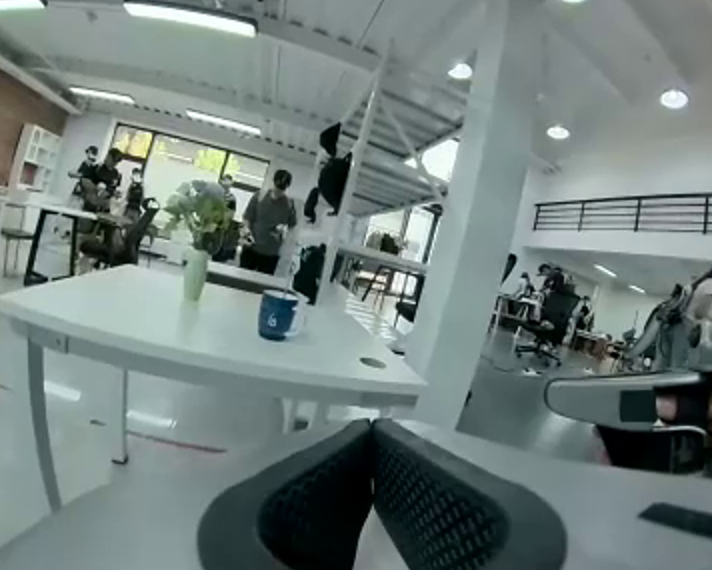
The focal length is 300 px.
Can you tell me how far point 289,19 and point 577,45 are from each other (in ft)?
8.64

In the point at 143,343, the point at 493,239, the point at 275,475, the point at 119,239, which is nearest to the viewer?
the point at 275,475

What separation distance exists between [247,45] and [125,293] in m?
3.70

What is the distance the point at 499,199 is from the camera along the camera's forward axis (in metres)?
1.22

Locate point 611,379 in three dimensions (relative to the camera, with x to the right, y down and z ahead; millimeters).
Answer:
(157, 60, 148)

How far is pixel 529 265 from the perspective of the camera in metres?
5.82

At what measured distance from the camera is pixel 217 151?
15.973ft

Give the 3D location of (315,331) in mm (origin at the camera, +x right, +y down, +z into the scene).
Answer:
(-110, 123, 797)

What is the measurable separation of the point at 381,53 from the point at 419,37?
508 millimetres

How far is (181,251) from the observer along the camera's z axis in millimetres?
5469

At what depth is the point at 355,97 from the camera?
3.69 metres

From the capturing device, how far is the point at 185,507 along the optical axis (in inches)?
33.99

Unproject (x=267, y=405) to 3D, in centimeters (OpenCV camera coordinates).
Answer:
(-56.6, 76.2, 181.7)

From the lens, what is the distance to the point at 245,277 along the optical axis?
6.672ft

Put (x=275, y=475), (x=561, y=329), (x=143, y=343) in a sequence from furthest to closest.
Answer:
(x=561, y=329)
(x=143, y=343)
(x=275, y=475)

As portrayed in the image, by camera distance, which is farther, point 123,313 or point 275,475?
point 123,313

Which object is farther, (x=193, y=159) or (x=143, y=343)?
(x=193, y=159)

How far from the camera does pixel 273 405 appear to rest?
1.83 meters

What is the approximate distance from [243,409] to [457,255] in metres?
1.47

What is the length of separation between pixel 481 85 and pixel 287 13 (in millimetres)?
2270

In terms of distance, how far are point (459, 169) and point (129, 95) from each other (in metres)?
6.16

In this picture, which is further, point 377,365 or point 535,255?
point 535,255

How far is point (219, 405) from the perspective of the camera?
1651 millimetres
